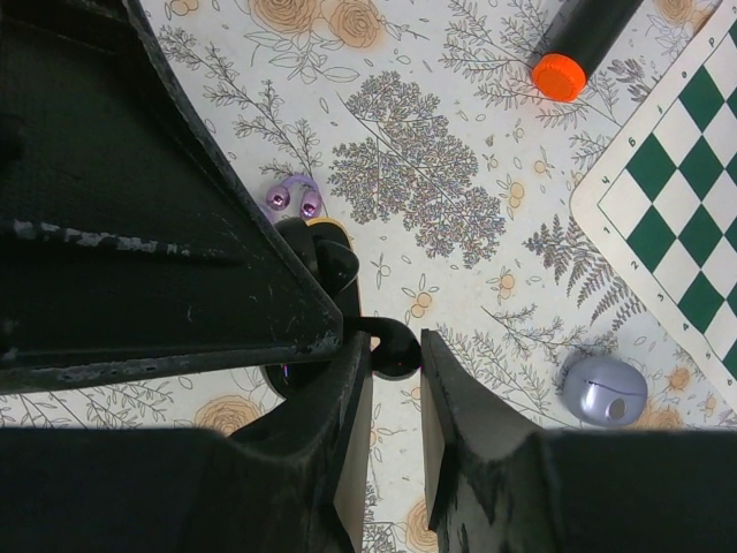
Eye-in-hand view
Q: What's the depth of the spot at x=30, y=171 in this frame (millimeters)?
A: 83 mm
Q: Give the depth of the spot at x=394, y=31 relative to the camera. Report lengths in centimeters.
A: 29.1 cm
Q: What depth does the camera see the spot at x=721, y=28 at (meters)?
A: 0.369 m
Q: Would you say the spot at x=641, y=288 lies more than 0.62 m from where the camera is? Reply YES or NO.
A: NO
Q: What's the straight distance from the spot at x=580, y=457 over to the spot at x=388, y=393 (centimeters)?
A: 27.9 cm
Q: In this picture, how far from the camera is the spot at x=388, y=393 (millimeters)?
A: 304 mm
